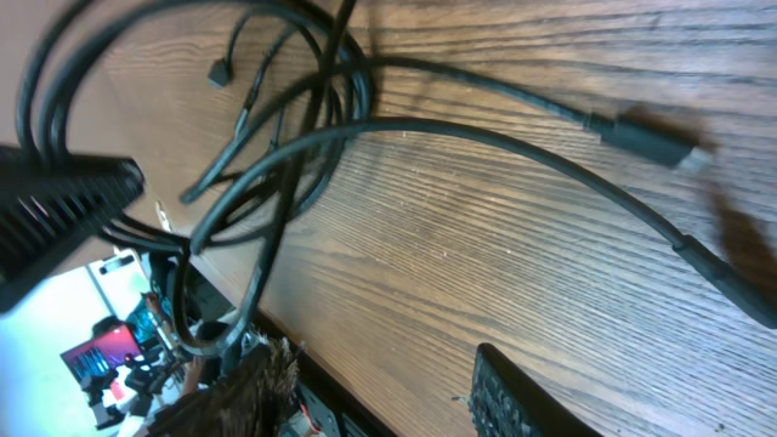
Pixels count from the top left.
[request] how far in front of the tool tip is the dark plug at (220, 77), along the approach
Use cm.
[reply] 28.8
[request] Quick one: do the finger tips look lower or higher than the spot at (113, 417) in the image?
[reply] higher
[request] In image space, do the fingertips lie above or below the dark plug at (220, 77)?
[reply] below
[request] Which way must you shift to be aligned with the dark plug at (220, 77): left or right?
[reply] left
